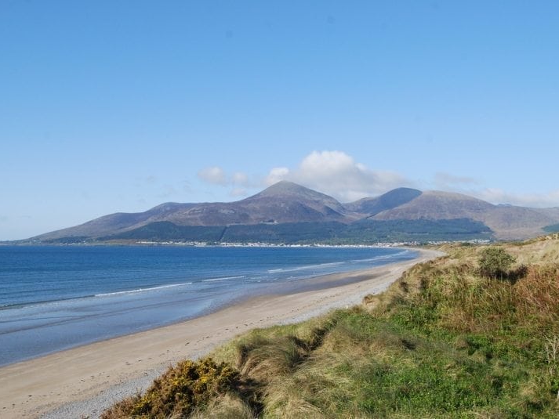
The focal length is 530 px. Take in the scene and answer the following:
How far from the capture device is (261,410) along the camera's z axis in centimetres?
918

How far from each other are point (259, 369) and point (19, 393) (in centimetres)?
849

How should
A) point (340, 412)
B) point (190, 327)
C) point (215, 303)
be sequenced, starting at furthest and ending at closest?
1. point (215, 303)
2. point (190, 327)
3. point (340, 412)

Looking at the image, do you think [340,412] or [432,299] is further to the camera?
[432,299]

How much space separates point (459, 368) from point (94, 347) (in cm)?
1703

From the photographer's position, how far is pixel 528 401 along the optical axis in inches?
334

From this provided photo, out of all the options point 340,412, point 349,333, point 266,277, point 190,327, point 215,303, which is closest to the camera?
point 340,412

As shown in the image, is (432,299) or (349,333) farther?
(432,299)

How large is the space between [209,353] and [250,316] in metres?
14.0

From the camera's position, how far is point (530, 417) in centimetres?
788

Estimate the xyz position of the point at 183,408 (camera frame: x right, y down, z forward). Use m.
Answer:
(-1.67, 3.45, 9.10)

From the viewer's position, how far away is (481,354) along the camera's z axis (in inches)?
467

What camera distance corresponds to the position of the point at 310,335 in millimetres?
13850

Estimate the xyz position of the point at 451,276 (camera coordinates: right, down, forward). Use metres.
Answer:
(5.96, 2.33, 18.09)

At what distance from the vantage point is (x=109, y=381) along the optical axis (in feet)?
52.1

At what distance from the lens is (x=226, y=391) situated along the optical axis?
957 centimetres

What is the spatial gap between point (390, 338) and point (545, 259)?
14.3 meters

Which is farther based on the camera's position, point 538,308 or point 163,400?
point 538,308

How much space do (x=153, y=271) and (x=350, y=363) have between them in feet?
234

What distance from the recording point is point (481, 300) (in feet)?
53.1

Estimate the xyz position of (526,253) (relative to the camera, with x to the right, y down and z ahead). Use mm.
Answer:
(12917, 2303, 27340)

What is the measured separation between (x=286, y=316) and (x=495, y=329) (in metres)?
13.4

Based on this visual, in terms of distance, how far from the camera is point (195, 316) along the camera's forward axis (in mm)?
31400
